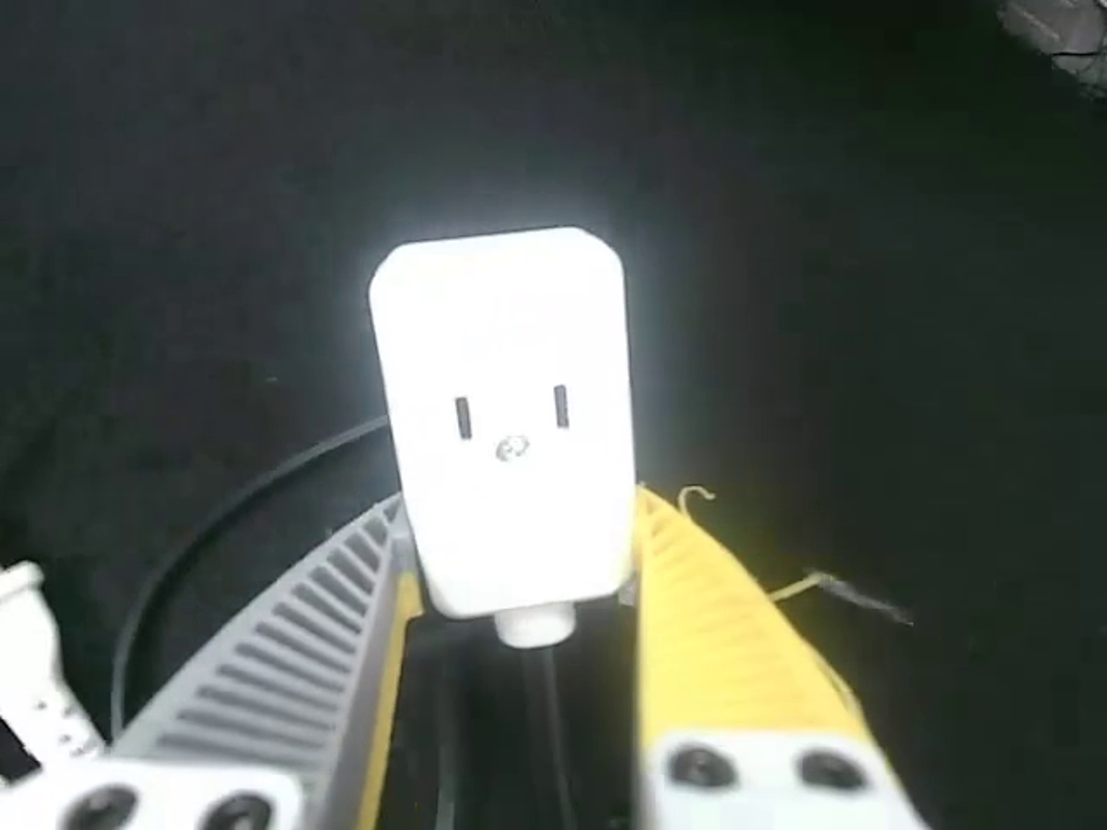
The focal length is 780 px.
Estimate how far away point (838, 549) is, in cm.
17.9
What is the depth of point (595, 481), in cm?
11.5
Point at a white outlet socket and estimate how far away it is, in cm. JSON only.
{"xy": [507, 417], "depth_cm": 11.1}
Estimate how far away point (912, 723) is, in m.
0.176
